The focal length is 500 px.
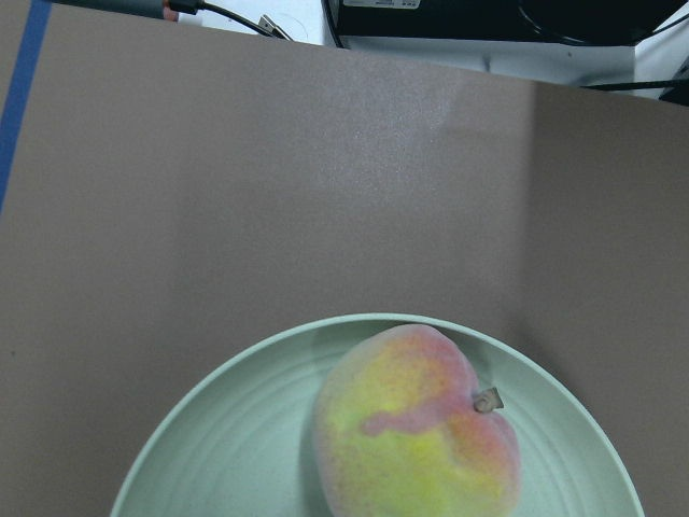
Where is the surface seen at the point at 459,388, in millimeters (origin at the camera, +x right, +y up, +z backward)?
(40, -46, -174)

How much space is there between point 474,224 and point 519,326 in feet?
0.181

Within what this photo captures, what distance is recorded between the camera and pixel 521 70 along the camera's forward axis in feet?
1.197

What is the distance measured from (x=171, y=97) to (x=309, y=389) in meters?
0.158

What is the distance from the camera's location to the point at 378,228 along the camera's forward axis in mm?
246

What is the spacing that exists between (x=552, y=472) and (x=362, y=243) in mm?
137

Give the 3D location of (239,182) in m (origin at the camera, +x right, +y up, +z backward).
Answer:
(-0.052, 0.036, -0.245)

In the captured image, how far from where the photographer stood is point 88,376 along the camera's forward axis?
0.229 m

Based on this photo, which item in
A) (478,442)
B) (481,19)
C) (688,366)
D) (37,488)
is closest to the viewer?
(478,442)

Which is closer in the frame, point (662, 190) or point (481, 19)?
point (662, 190)

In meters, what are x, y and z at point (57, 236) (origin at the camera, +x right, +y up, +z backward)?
(-0.137, 0.010, -0.236)

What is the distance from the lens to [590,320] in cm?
24.7

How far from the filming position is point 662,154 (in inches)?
10.24

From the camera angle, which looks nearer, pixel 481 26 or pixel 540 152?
pixel 540 152

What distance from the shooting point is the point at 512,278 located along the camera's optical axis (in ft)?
0.812

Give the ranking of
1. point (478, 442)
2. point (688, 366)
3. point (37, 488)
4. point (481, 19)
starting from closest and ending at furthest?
point (478, 442) → point (37, 488) → point (688, 366) → point (481, 19)

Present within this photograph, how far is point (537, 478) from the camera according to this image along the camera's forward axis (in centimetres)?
22.8

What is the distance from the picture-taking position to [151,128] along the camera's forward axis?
245 millimetres

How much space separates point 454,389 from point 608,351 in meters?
0.118

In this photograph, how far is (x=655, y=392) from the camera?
0.804ft

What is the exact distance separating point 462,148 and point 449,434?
0.148 metres

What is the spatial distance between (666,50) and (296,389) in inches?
14.47

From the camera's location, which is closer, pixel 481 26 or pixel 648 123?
pixel 648 123
